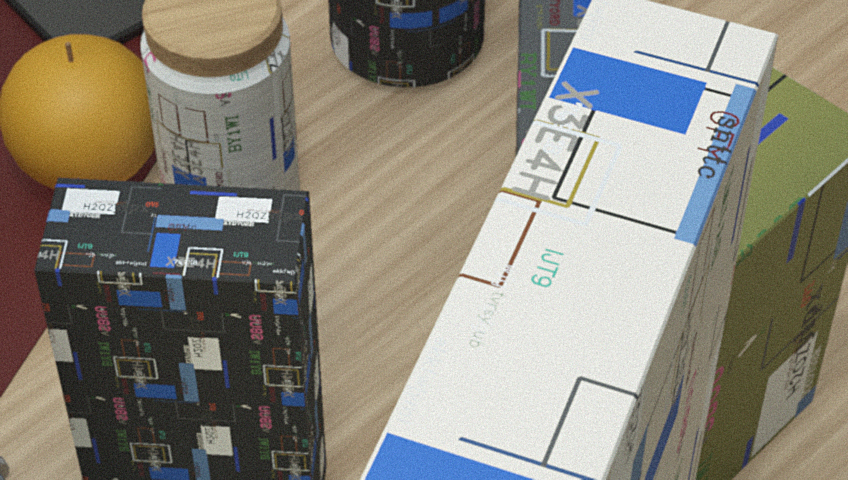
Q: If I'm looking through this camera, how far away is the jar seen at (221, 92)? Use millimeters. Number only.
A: 832
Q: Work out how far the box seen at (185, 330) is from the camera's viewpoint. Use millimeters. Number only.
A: 697
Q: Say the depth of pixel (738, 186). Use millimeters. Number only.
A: 573
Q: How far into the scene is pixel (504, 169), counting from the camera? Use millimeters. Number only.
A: 940
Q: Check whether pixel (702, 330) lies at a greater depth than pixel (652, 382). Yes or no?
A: yes
